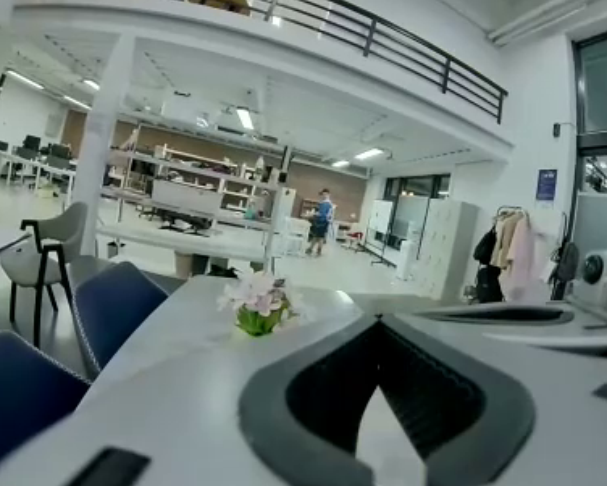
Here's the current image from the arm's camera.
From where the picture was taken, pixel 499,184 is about 2.98 m away.
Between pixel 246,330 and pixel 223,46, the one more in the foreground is pixel 246,330.
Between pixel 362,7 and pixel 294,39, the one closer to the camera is pixel 294,39.
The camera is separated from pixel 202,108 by 2.28 m.
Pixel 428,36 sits 2.43 m from the camera.
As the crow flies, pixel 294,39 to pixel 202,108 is 1.16 m.
